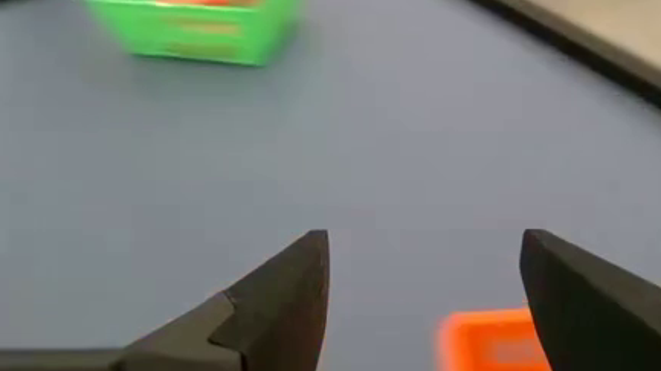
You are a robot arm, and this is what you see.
Distance and direction, both horizontal and vertical, from the gripper's aim to the orange basket at pixel [495, 370] (cm)?
Answer: right by 3.3 and down by 8.1
How far ahead of the fingertips is the orange basket at pixel [495, 370], measured along the gripper's pointing direction (cm)? Just the number.
Answer: 4.8
